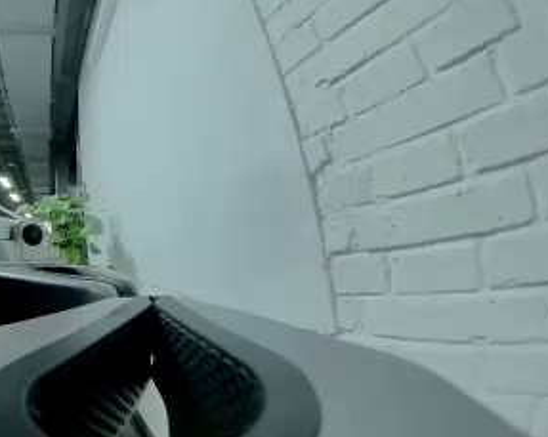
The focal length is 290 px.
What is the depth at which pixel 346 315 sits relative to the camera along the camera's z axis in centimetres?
47.8

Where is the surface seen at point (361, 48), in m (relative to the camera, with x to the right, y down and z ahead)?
(0.140, -0.232, 0.387)

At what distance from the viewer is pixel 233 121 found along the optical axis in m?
0.61

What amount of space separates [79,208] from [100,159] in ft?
1.84

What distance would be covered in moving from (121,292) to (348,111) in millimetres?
405

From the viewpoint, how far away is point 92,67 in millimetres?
1640

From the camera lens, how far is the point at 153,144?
0.94 m

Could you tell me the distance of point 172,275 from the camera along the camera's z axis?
0.93 metres

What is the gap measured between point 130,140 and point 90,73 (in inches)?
50.94

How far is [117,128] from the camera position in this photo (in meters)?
1.27

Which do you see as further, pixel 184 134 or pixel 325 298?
pixel 184 134

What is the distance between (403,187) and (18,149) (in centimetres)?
462.9

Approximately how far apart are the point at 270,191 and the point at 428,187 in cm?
28.0

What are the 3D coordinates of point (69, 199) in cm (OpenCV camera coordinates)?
(-104.8, -6.9, 124.8)

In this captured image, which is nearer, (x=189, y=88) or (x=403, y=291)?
(x=403, y=291)

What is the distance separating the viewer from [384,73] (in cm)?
37.4

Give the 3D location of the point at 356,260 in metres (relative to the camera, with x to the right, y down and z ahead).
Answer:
(0.122, 0.063, 0.456)

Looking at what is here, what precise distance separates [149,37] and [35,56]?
1721mm

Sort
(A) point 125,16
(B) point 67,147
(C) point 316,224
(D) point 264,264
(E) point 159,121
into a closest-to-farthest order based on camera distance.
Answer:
(C) point 316,224, (D) point 264,264, (E) point 159,121, (A) point 125,16, (B) point 67,147

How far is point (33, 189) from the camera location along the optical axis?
3.86m

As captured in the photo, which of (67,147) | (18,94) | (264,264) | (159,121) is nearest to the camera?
(264,264)

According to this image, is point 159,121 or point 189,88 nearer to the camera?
point 189,88

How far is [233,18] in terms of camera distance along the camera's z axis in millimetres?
548
